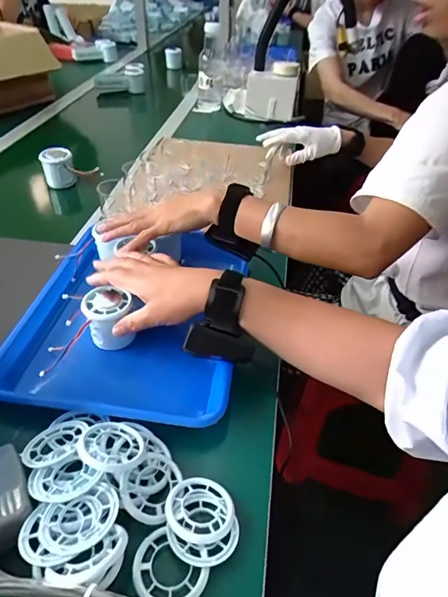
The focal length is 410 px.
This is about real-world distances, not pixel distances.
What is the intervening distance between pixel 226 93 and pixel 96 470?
3.890 feet

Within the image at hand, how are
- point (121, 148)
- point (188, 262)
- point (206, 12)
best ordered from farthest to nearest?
1. point (206, 12)
2. point (121, 148)
3. point (188, 262)

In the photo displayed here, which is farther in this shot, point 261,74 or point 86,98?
point 86,98

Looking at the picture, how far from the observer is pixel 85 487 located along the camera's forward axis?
0.32m

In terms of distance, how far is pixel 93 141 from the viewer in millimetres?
1532

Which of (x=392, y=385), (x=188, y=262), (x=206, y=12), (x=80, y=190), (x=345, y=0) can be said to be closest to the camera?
(x=392, y=385)

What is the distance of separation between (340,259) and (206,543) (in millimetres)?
330

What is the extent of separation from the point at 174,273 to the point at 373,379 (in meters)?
0.23

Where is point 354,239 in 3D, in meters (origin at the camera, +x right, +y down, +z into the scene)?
(0.149, -0.067, 0.473)

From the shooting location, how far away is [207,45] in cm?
110.0

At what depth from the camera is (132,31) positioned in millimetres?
1728

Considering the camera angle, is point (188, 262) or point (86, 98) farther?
point (86, 98)

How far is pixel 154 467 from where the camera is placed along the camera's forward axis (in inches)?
14.33

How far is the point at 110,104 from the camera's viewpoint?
1.31 metres

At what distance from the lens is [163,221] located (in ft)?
1.74

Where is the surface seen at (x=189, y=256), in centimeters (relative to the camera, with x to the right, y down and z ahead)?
(-5.3, -6.6, 65.1)

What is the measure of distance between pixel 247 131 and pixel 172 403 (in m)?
0.87

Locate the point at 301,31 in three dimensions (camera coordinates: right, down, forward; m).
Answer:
(0.414, -1.430, 2.224)

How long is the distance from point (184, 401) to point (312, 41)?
51.22 inches

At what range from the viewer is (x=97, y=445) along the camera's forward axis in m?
0.36

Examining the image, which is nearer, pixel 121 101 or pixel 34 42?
pixel 34 42

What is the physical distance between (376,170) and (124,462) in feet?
1.56

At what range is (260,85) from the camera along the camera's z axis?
43.73 inches
